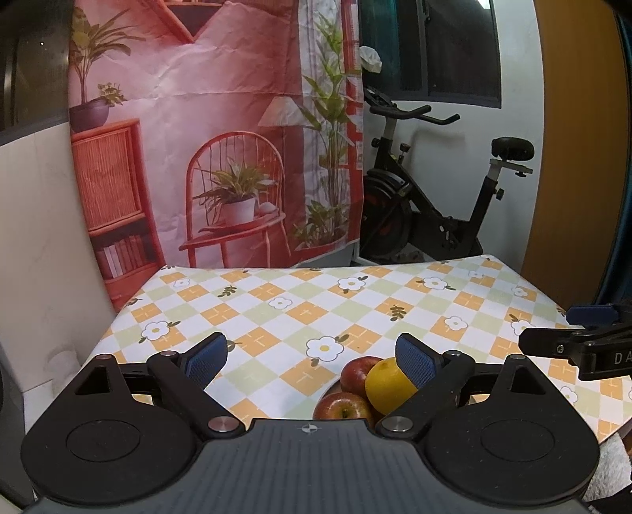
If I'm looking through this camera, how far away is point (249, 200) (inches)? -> About 42.0in from the camera.
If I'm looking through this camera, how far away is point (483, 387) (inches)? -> About 3.3in from the camera.
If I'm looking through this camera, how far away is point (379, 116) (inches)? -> About 55.6in from the camera.
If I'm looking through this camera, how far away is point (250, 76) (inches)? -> About 34.7in from the camera.
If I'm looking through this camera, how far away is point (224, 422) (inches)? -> About 2.4in from the camera.
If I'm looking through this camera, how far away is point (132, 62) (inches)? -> About 23.3in from the camera.
